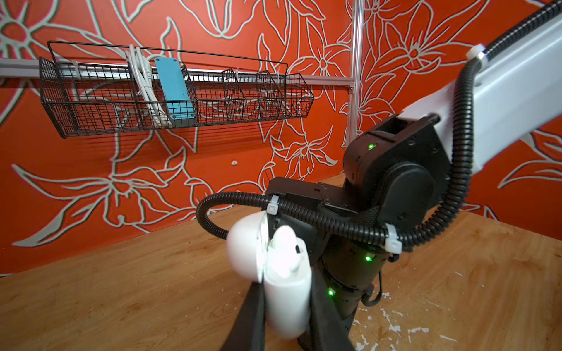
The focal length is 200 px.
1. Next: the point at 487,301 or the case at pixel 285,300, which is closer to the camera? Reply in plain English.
Should be the case at pixel 285,300.
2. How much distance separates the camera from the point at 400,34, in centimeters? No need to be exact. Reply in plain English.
Roughly 72 cm.
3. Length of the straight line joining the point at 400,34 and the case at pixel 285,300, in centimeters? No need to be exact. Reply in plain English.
I get 92 cm.
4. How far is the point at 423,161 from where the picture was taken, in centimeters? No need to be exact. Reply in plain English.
About 14 cm from the camera.
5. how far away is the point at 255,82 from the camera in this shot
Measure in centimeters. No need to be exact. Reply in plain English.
Roughly 63 cm.
